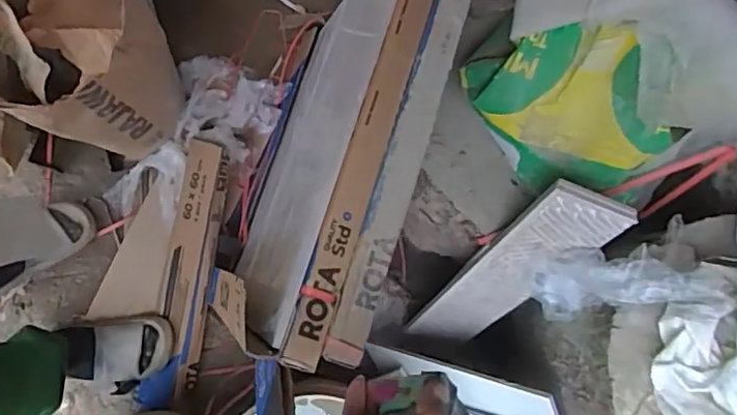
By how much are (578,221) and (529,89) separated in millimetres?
176

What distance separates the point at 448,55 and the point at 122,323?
84.3cm

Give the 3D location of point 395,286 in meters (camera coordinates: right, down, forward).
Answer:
(0.052, 0.157, 1.204)

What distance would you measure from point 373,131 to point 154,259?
0.69 m

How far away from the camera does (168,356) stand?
1128 millimetres

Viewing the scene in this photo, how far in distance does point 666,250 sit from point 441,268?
46.6 cm

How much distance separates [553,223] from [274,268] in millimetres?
478

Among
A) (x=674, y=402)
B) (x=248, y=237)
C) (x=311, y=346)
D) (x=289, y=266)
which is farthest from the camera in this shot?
(x=248, y=237)

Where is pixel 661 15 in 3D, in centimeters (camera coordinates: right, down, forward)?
(31.4, -20.8, 66.3)

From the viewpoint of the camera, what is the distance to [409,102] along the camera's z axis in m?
0.68

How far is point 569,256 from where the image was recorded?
0.80 m

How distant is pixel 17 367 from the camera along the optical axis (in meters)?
0.80

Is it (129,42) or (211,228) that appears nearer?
(129,42)

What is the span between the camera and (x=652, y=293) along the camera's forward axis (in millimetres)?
704

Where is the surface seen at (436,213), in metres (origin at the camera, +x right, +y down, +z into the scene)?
(0.108, 0.010, 0.976)

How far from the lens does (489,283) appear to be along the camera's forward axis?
3.029 ft

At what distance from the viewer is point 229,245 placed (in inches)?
44.49

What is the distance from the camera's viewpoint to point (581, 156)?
2.594ft

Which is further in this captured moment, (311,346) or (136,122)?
(136,122)

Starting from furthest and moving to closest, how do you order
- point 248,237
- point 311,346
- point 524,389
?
point 248,237, point 524,389, point 311,346

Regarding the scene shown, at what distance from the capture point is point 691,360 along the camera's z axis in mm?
688

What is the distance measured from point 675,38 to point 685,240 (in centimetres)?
25.9

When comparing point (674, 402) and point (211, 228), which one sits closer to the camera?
point (674, 402)
